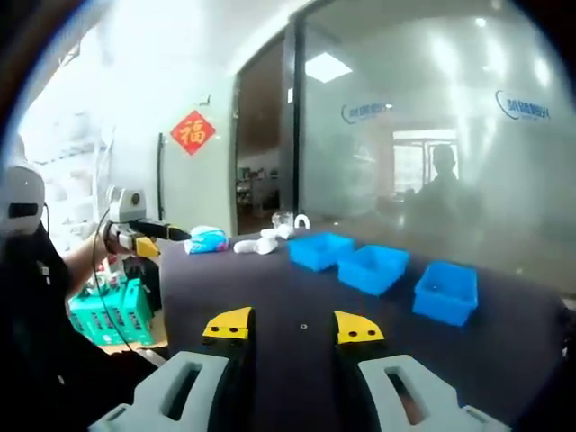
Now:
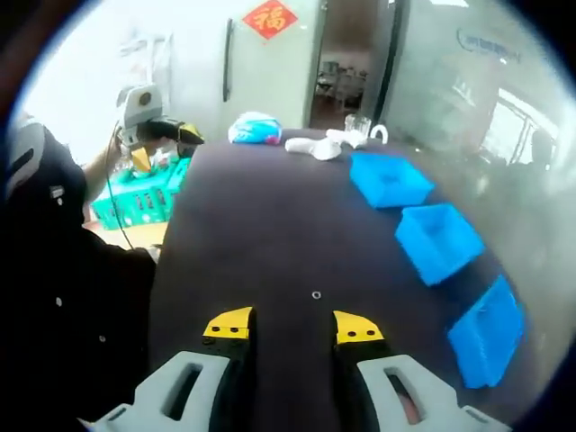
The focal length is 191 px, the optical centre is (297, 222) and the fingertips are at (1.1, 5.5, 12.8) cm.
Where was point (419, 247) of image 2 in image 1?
[359, 275]
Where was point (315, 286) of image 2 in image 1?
[300, 322]
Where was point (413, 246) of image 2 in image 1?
[355, 279]
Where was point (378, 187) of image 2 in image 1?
[315, 255]
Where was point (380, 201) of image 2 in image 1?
[320, 264]
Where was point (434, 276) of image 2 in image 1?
[380, 288]
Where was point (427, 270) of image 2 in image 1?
[372, 287]
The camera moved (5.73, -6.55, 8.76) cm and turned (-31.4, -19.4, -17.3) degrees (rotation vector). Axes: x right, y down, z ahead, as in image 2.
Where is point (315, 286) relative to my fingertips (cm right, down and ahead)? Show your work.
In image 1: (300, 322)
Lens distortion: too large to triangulate
Depth ≈ 21.2 cm
Right of the camera ≈ 2.0 cm
Down from the camera ≈ 7.5 cm
Offset = (right, down, depth) - fingertips = (2.0, 7.5, 21.2) - (1.1, 5.5, 12.8) = (0.9, 2.0, 8.4) cm
Would the fingertips close on that exact spot? no
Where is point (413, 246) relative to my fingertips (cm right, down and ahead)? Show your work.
In image 1: (355, 279)
Lens distortion: large, but it mostly cancels out here
Corrected for the turn = (355, 279) rotated by (31.4, 19.4, 17.3) degrees = (427, 201)
Parallax in y = 201 - 246 = -45 px
Pixels from centre = 201 - 222 = -21 px
Depth = (focal length · move down - pixels from centre · move ahead) / parallax = (191 · (-6.55) - (-21) · 8.76) / (-45) = (-1251.05 - (-183.96)) / (-45) = -1067.09 / (-45) = 23.7 cm
Right of the camera ≈ 16.6 cm
Down from the camera ≈ 3.4 cm
Offset = (right, down, depth) - fingertips = (16.6, 3.4, 23.7) - (1.1, 5.5, 12.8) = (15.5, -2.1, 10.9) cm
Would the fingertips close on that exact spot? no
